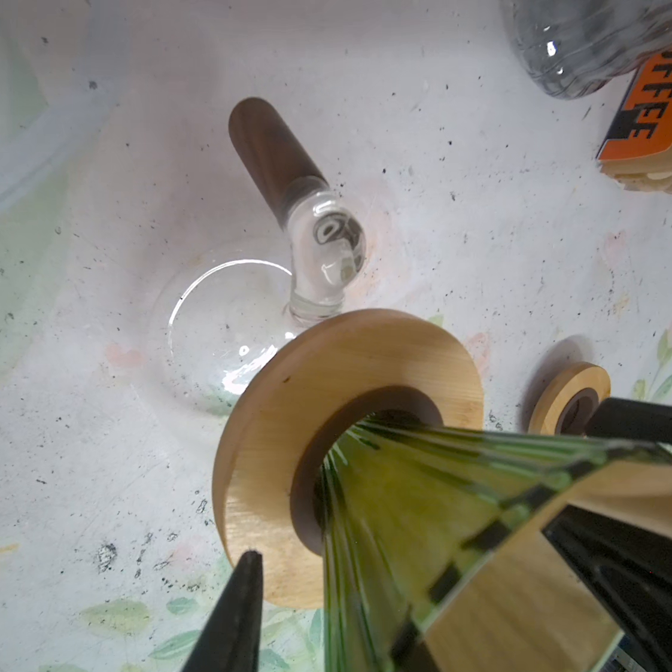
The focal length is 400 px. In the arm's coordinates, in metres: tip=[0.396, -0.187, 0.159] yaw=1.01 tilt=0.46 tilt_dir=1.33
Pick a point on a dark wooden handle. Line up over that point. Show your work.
Dark wooden handle: at (274, 158)
Going straight down, the gripper lands at: (306, 579)
Error right in the image ~ 0.022 m (measured in the arm's xy plane; from this camera angle, the point appears left of the landing spot)
Error up in the image ~ 0.091 m
Image right, in the arm's axes = (cos(yaw), sin(yaw)) = (cos(1.01), sin(1.01)) = (0.532, 0.847)
Image up, in the arm's axes = (-sin(yaw), cos(yaw)) = (-0.847, 0.532)
Move = error right * image right + error up * image up = 0.022 * (0.532, 0.847) + 0.091 * (-0.847, 0.532) = (-0.065, 0.067) m
New position = tip + move = (0.396, -0.187) + (-0.065, 0.067) = (0.331, -0.120) m
Length of the move = sqrt((-0.065)**2 + 0.067**2) = 0.093 m
Lined up before the move (within 0.02 m)? 0.093 >= 0.02, so no
